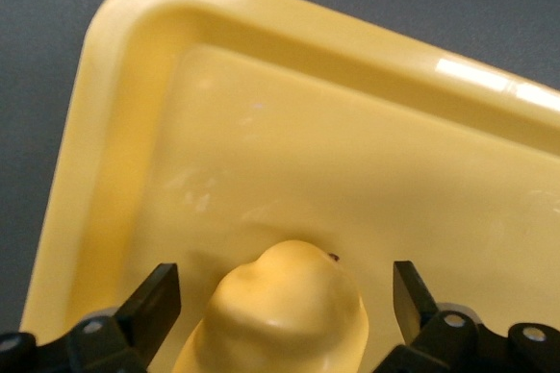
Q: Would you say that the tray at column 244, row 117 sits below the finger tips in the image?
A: No.
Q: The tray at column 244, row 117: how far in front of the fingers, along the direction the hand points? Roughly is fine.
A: 0.01 m or so.
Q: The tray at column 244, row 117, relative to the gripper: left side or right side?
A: From what I can see, left.
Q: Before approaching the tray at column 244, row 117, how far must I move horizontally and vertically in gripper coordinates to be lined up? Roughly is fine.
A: It's 0.02 m left and 0.07 m up.
